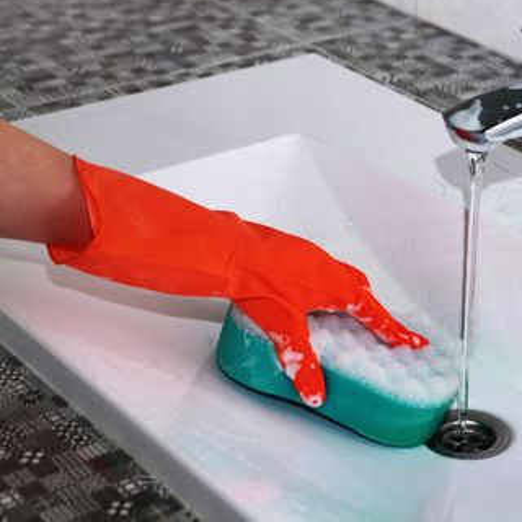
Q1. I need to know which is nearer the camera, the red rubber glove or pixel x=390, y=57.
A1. The red rubber glove

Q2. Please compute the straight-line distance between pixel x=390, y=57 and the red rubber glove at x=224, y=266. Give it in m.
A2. 0.55 m

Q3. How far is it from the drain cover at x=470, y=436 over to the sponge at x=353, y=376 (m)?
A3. 0.12 m

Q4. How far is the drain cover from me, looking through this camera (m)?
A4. 1.63 m

